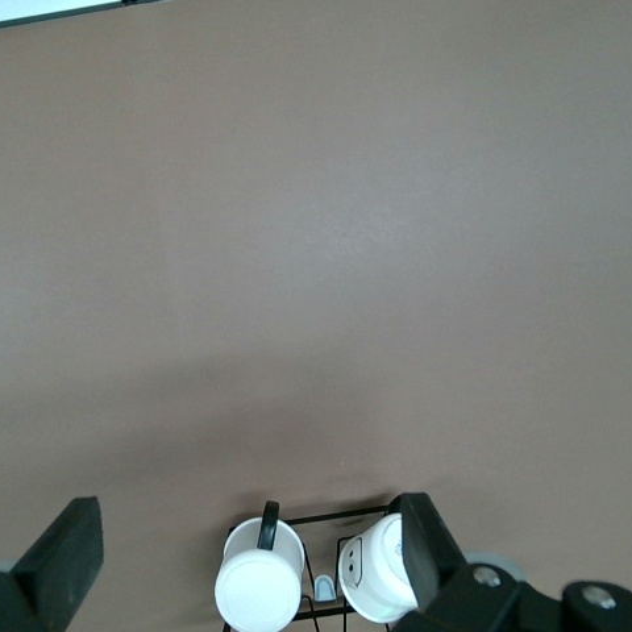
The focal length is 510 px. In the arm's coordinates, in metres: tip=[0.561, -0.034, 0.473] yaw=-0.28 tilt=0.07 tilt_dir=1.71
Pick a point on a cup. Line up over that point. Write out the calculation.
Cup: pixel (258, 582)
Where the gripper would land: (285, 346)
Gap right in the picture ≈ -0.028 m
Gap up in the picture ≈ -0.228 m
Picture right, in the arm's axes = (cos(yaw), sin(yaw)) = (cos(-0.28), sin(-0.28)) = (0.961, -0.276)
Picture up, in the arm's axes = (-sin(yaw), cos(yaw)) = (0.276, 0.961)
Move = gap right × picture right + gap up × picture up = -0.028 × (0.961, -0.276) + (-0.228) × (0.276, 0.961) = (-0.090, -0.211) m
New position = tip + move = (0.561, -0.034) + (-0.090, -0.211) = (0.471, -0.245) m
Distance to move = √((-0.090)² + (-0.211)²) = 0.229 m
Lined up before moving (within 0.02 m)? 0.229 ≥ 0.02, so no
